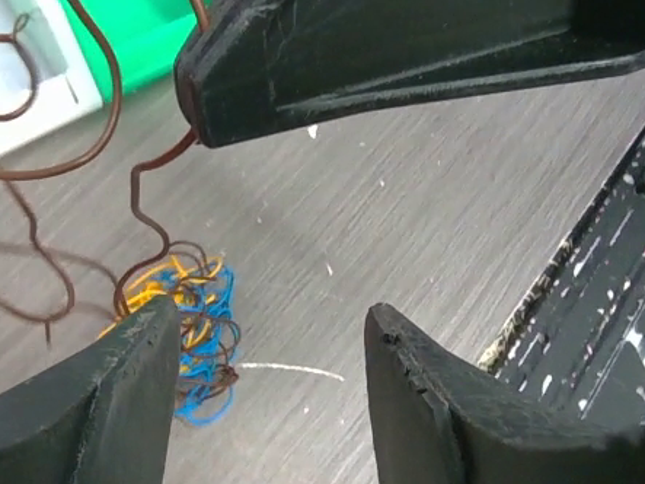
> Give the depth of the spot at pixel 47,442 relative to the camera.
6.5cm.
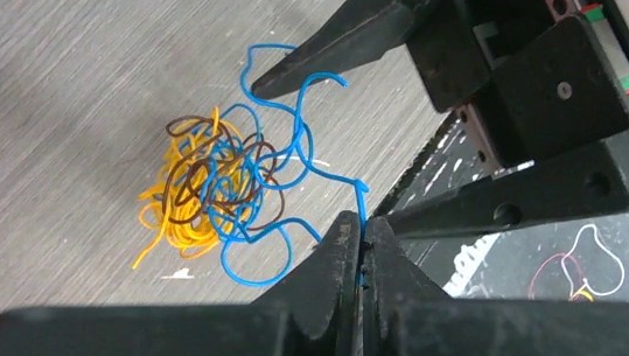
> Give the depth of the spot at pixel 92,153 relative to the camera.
36.1cm.
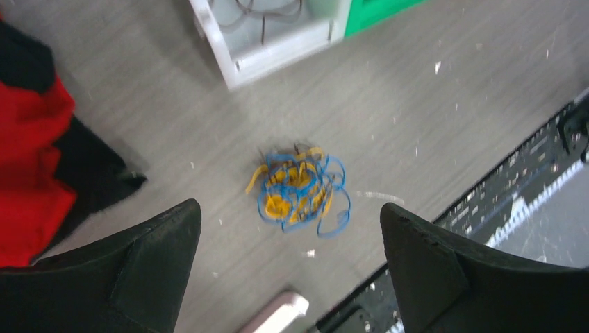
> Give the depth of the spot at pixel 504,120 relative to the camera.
42.4cm.
